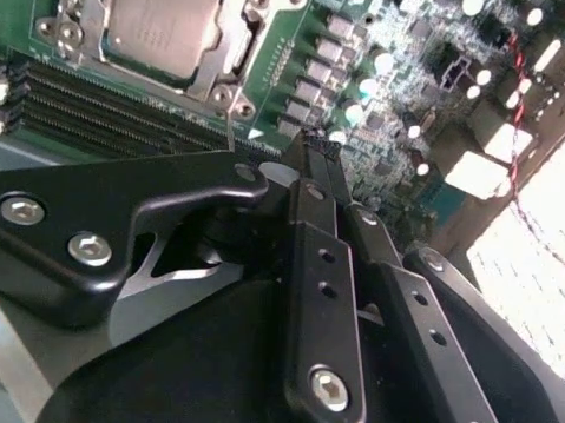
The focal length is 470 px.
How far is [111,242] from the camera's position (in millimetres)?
75

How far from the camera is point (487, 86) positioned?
20.5 cm

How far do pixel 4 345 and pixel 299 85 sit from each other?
0.531 feet

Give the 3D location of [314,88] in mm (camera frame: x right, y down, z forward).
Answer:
(14, -54, 203)

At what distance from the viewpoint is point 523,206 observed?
7.62 inches

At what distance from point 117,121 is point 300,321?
0.181 metres

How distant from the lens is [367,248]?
0.111 m

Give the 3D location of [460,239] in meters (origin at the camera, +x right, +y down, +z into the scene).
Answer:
(0.085, 0.013, 0.224)

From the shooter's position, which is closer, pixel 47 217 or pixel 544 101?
pixel 47 217

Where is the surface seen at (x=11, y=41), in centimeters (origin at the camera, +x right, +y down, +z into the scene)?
(-12.2, -7.6, 20.2)

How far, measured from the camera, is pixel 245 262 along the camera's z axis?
0.367 ft

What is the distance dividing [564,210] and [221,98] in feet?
0.480

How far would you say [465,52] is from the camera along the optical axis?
0.648 feet

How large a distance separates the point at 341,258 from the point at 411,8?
0.121 metres

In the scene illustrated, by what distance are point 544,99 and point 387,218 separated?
0.311 feet

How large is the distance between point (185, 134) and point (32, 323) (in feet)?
0.542

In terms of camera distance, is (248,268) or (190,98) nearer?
(248,268)

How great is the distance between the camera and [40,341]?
67mm

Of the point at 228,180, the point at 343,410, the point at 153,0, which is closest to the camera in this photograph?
the point at 343,410

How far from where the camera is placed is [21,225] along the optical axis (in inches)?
2.74

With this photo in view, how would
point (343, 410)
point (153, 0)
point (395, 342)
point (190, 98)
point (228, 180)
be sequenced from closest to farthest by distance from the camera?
point (343, 410) < point (395, 342) < point (228, 180) < point (153, 0) < point (190, 98)

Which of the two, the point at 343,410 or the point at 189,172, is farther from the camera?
the point at 189,172

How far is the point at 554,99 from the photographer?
19.2 centimetres
